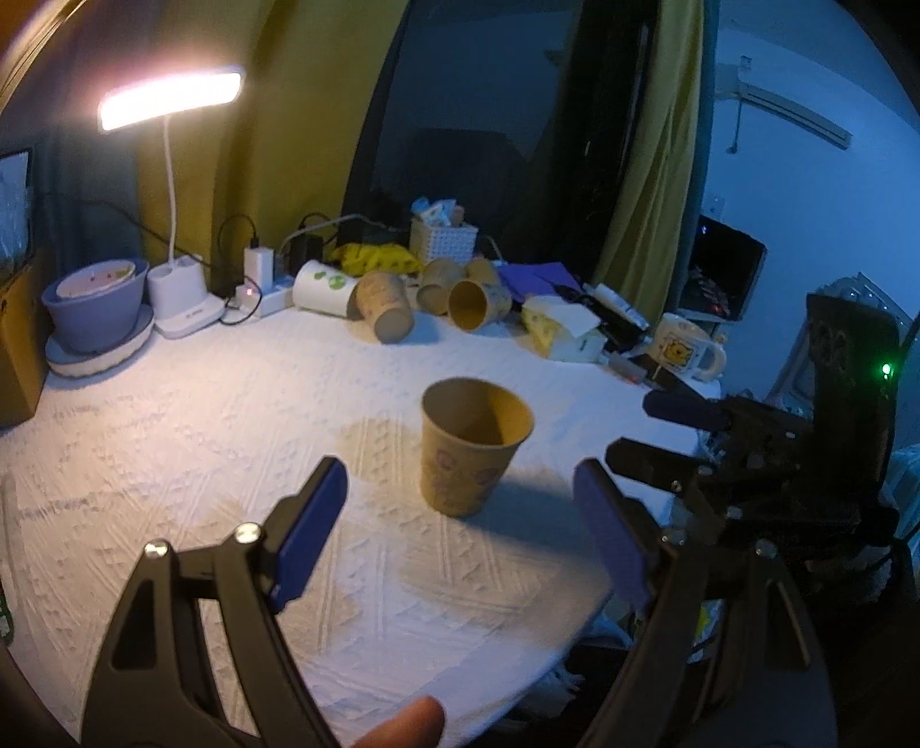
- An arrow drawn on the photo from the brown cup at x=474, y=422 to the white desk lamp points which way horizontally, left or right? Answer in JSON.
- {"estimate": "left"}
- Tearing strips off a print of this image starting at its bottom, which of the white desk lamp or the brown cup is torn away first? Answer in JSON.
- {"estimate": "the brown cup"}
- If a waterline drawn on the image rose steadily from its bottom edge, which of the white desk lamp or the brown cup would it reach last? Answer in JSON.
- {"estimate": "the white desk lamp"}
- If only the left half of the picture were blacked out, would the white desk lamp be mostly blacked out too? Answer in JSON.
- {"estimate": "yes"}
